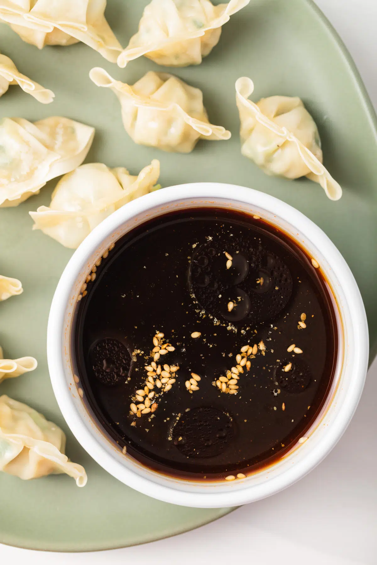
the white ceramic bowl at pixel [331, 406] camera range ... 8.3 in
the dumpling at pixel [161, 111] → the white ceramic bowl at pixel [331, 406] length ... 4.4 in
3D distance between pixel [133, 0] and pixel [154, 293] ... 3.8 in
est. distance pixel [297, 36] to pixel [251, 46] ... 0.6 in
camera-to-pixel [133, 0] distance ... 8.7 in
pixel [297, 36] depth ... 8.6 in
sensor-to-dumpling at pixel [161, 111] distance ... 8.9 in
